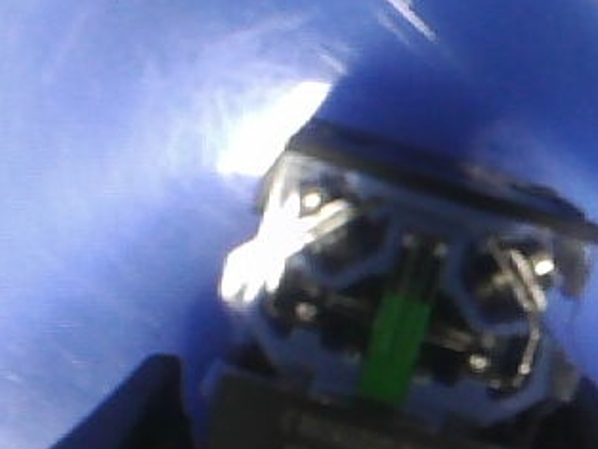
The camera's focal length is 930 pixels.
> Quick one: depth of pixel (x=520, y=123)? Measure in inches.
4.5 in
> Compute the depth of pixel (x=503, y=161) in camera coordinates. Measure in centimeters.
11.7 cm
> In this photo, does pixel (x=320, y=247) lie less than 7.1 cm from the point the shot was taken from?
no
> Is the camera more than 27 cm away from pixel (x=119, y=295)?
no
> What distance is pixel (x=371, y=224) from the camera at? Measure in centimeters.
10.1 cm
